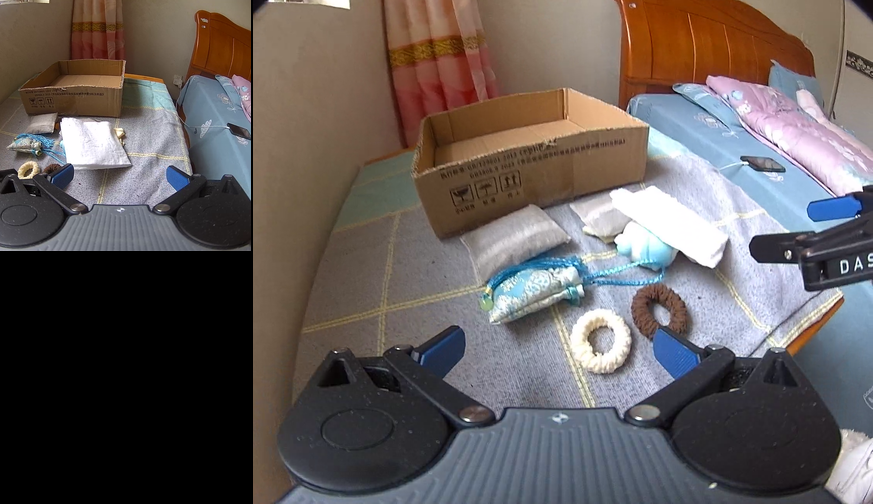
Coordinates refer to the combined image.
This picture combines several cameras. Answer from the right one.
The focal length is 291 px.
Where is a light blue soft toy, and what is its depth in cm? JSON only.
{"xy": [645, 246], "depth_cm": 22.5}
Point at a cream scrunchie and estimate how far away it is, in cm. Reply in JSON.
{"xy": [601, 346], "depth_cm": 19.9}
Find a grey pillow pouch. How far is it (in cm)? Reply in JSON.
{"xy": [515, 236], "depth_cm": 25.7}
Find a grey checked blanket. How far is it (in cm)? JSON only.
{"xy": [408, 279], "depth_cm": 25.0}
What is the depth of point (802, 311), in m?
0.199
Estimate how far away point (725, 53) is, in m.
1.051
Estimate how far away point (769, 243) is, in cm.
14.2
